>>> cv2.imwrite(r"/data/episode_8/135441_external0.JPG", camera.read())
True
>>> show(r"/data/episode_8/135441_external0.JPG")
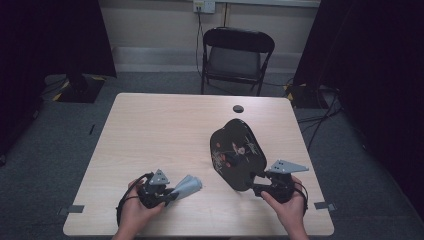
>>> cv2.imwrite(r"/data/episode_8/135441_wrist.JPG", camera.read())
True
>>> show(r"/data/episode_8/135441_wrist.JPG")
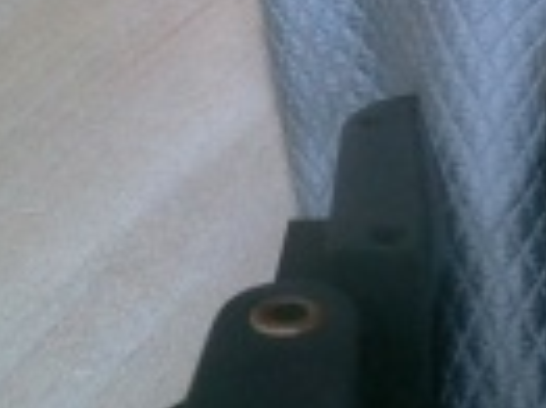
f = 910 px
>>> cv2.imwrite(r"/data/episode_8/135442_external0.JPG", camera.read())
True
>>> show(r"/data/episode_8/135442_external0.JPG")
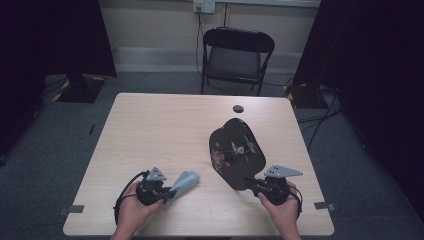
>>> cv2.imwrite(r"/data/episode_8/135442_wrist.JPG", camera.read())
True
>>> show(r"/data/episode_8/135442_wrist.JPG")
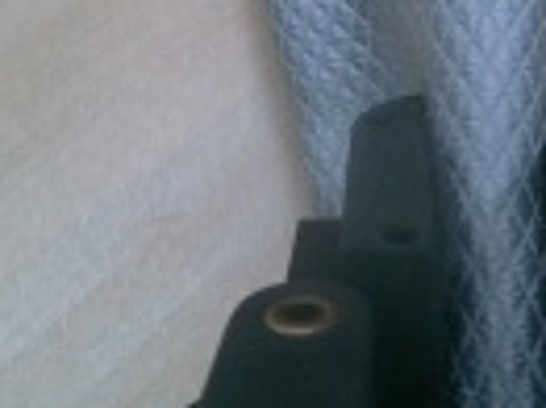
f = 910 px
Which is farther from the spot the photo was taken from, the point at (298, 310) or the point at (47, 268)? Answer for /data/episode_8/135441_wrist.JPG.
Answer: the point at (47, 268)
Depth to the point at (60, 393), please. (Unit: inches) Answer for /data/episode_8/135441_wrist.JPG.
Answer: 4.6 inches
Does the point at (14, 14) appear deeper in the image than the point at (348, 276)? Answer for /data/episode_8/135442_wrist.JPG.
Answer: yep
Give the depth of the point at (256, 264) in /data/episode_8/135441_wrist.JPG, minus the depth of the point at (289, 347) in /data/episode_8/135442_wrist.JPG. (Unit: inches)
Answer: 2.1 inches
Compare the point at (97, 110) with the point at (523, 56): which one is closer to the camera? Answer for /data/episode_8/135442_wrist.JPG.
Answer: the point at (523, 56)
